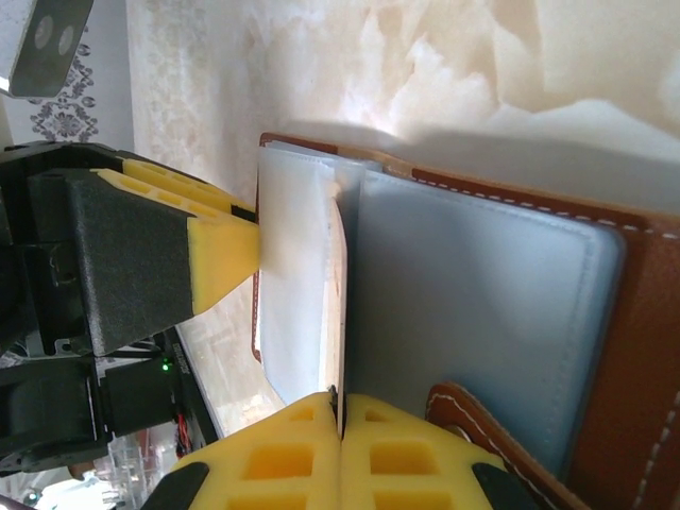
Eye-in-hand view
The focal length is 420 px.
The depth of pixel column 115, row 372 is 37.0 centimetres.
The segment joining pixel column 98, row 204 and pixel column 115, row 372 has a length of 30.0 centimetres.
From where the picture was taken, pixel column 85, row 61 is about 49.8 centimetres away.
Pixel column 50, row 275 has a depth from the camera of 13.6 centimetres.
